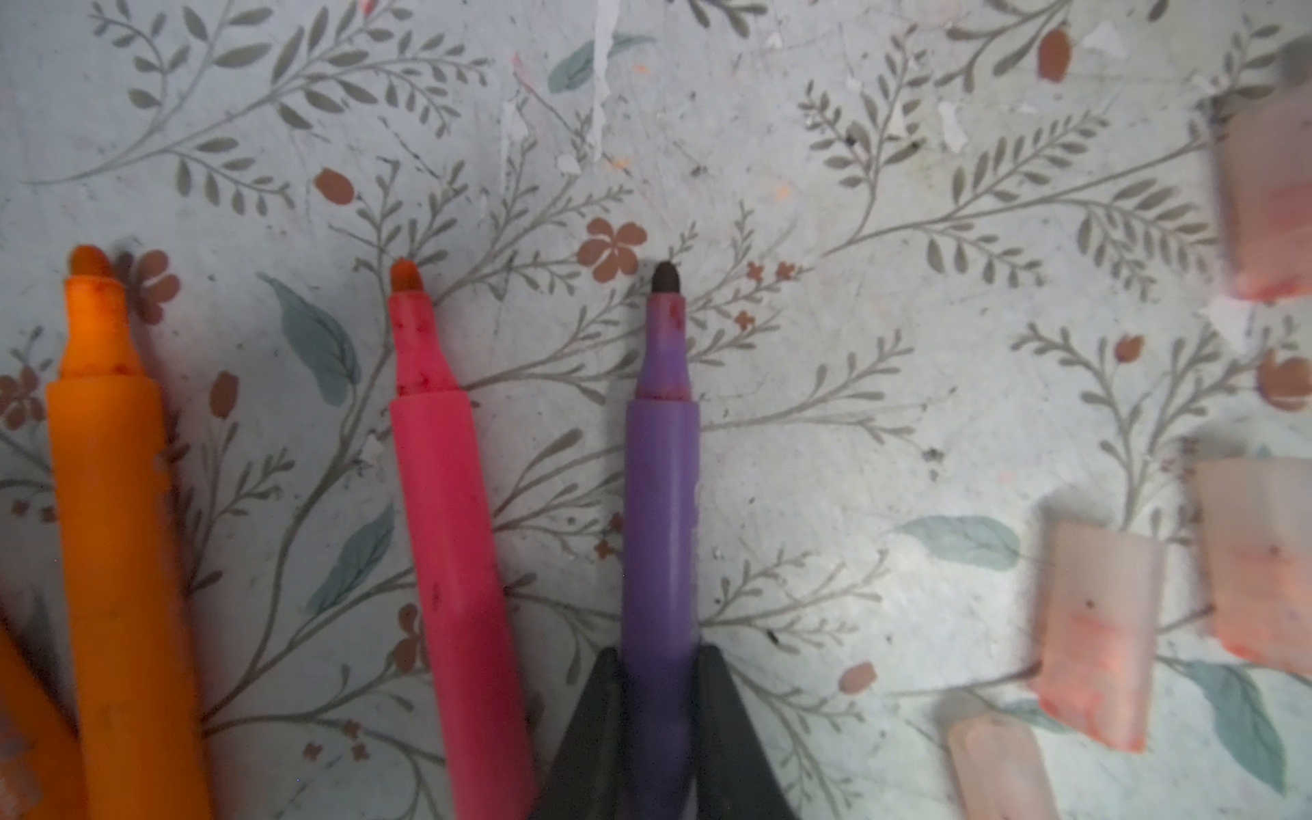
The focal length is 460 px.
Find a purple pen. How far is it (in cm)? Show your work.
Pixel: (663, 425)
Edges: (625, 540), (694, 542)
Size in pixels = sqrt((694 - 625)**2 + (542 - 540)**2) = 69 px
Actual size ~ 1.3 cm
Distance = focal length * actual size / size in pixels = 460 * 1.3 / 69 = 8.7 cm
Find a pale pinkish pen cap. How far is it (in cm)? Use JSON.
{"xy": [1004, 784], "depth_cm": 8.7}
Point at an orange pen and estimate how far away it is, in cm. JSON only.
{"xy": [139, 721], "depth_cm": 8.8}
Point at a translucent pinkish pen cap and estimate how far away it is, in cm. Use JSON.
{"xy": [1090, 685], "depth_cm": 8.6}
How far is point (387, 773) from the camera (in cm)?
9.9
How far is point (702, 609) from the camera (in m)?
0.098
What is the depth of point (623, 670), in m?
0.088
